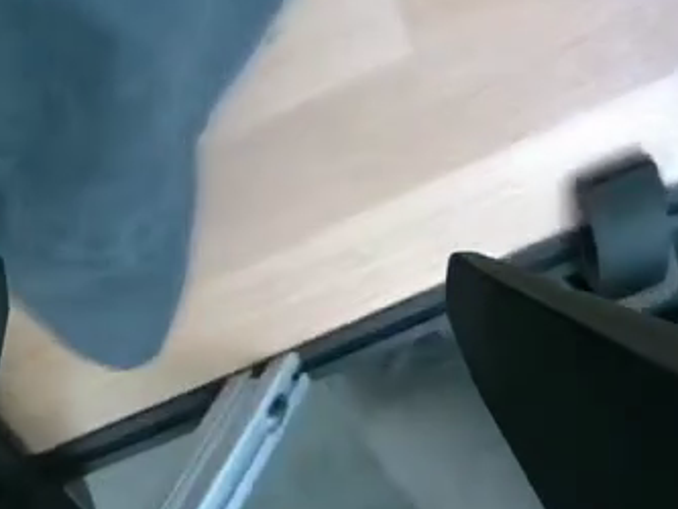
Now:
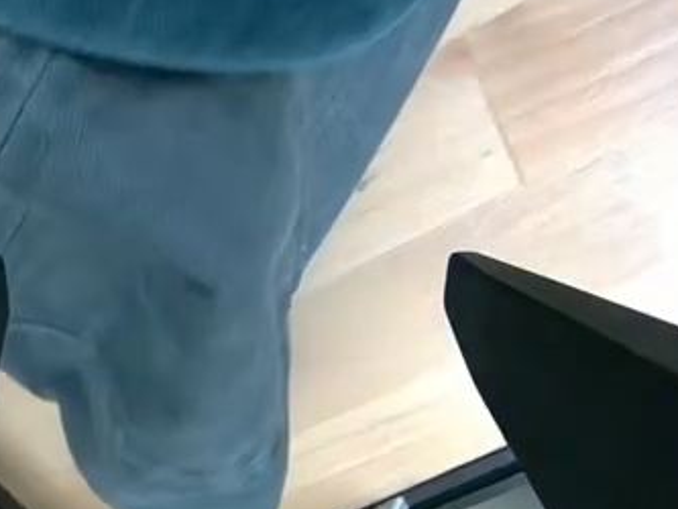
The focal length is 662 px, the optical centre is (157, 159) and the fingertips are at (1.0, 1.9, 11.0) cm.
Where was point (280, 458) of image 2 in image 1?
[177, 253]
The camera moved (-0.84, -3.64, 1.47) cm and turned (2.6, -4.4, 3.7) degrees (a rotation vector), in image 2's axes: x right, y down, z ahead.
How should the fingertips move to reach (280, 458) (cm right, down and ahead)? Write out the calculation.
Same point in image 1: (177, 253)
Lens distortion: small
With the camera's turn undone = (177, 253) rotated by (-2.6, 4.4, -3.7) degrees = (236, 281)
Parallax in y = 281 − 458 = -177 px
Pixels from centre = 281 − 159 = 122 px
Depth = (focal length × move down − pixels from centre × move ahead) ÷ parallax = (662 × (-3.64) − 122 × 1.47) ÷ (-177) = (-2409.68 − 179.34) ÷ (-177) = -2589.02 ÷ (-177) = 14.6 cm
Right of the camera = (x − centre x) × depth ÷ focal length = (280 − 157) × 14.6 ÷ 662 = 2.7 cm
Down from the camera = (y − centre y) × depth ÷ focal length = (458 − 159) × 14.6 ÷ 662 = 6.6 cm
From the fingertips = (right, down, depth) − fingertips = (2.7, 6.6, 14.6) − (1.0, 1.9, 11.0) = (1.7, 4.7, 3.6) cm
Between the fingers? no
